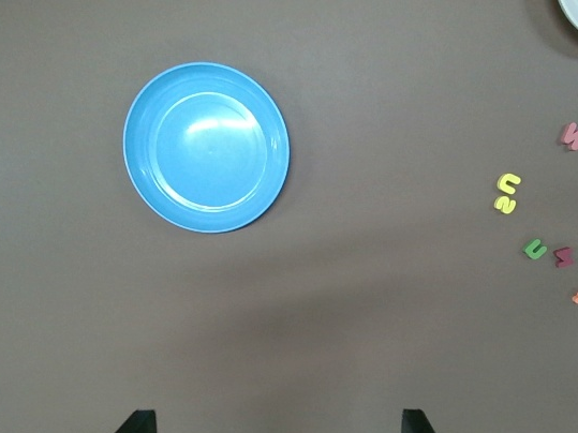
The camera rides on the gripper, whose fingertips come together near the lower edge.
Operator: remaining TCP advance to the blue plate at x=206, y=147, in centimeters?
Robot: Around 36.1 centimeters.
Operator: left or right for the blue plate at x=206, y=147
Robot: Left.
